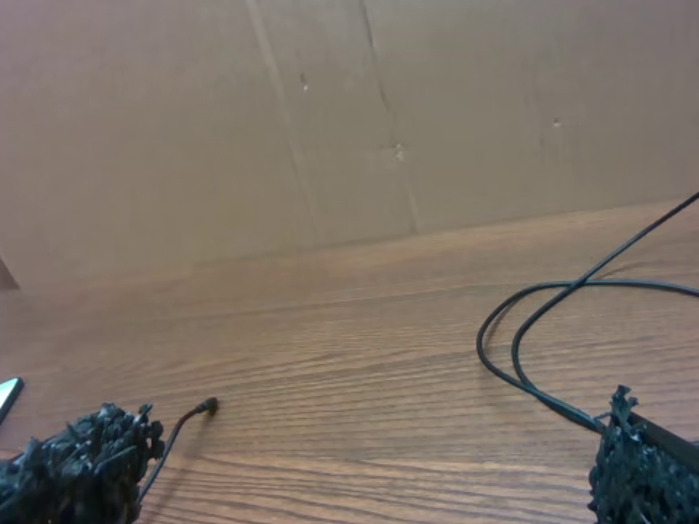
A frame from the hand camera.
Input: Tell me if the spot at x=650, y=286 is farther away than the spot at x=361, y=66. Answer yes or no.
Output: No
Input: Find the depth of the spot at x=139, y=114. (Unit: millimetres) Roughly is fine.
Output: Roughly 700 millimetres
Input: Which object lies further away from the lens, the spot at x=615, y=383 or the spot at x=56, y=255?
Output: The spot at x=56, y=255
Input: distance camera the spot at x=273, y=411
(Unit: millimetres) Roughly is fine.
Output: Roughly 404 millimetres
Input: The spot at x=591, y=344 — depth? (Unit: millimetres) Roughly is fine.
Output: Roughly 359 millimetres
